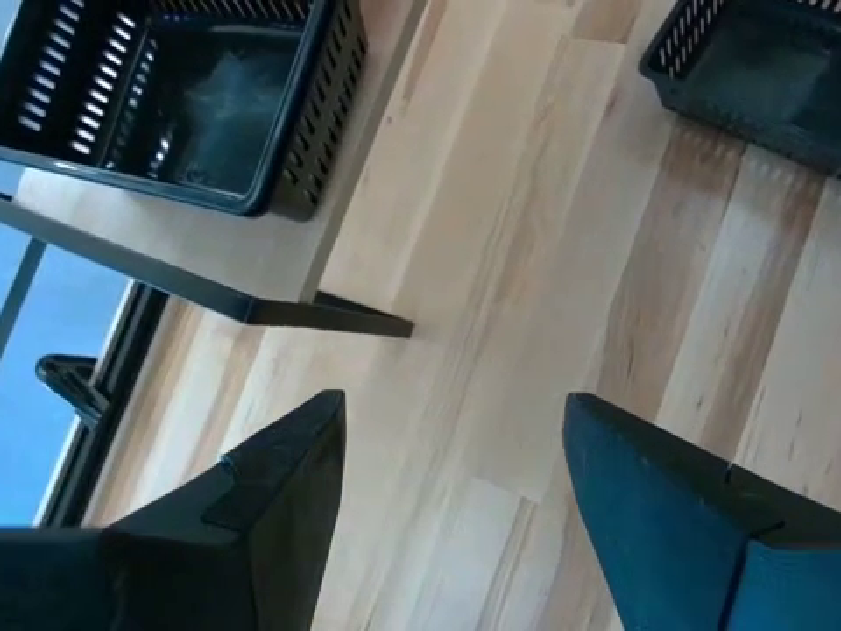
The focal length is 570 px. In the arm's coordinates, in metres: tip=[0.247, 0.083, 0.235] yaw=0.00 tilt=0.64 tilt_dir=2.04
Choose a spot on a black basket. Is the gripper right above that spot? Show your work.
Black basket: pixel (174, 99)
Going straight down, the gripper lands at: (566, 435)
Offset right in the picture ≈ -0.166 m
Offset up in the picture ≈ 0.162 m
Picture right, in the arm's axes = (cos(yaw), sin(yaw)) = (cos(0.00), sin(0.00)) = (1.000, 0.000)
Picture up, in the arm's axes = (-sin(yaw), cos(yaw)) = (0.000, 1.000)
Move = offset right × picture right + offset up × picture up = -0.166 × (1.000, 0.000) + 0.162 × (0.000, 1.000) = (-0.166, 0.162) m
Target = tip + move = (0.247, 0.083) + (-0.166, 0.162) = (0.081, 0.245) m
Distance to move = √((-0.166)² + 0.162²) = 0.232 m
Lined up (within 0.02 m)? 0.232 ≥ 0.02, so no
